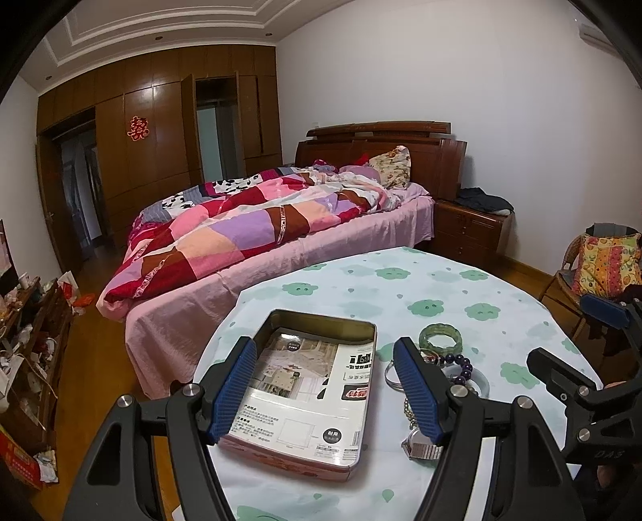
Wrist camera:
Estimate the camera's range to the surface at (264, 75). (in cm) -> about 261.8cm
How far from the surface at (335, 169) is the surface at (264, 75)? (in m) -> about 2.225m
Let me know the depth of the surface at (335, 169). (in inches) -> about 82.7in
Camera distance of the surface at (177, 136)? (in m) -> about 2.341m
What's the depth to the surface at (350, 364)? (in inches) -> about 12.0in
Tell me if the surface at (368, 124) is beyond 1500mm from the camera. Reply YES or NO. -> YES
